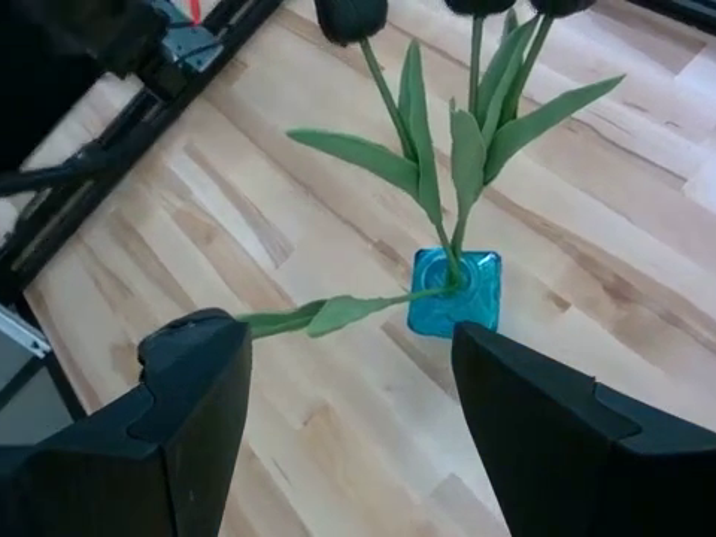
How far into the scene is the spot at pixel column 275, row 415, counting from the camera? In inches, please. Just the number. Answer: 19.2
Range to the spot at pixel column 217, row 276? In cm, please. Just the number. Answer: 56.0
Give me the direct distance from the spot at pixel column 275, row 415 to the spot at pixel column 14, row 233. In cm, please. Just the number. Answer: 49.8
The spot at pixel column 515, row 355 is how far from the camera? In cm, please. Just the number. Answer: 9.0
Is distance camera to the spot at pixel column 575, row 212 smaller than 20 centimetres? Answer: nope
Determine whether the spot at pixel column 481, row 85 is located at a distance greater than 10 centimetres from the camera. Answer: yep
